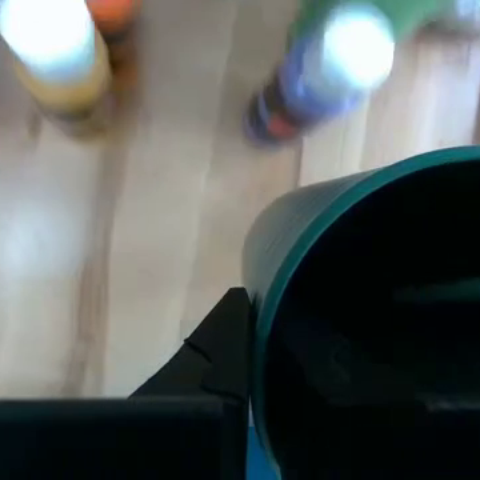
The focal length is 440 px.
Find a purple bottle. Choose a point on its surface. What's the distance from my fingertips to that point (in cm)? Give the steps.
Where the fingertips would meet: at (262, 310), depth ≈ 10.9 cm
Purple bottle: at (336, 66), depth ≈ 14.8 cm
Forward = object depth - fingertip depth = 14.8 - 10.9 = 3.9 cm
Right of the fingertips ≈ 2.9 cm
Down from the fingertips ≈ -7.7 cm
Straight-line distance = √(forward² + right² + down²) = √(3.9² + 2.9² + (-7.7)²) = 9.1 cm
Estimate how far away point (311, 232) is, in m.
0.078
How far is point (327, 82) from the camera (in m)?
0.155
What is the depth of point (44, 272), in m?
0.221
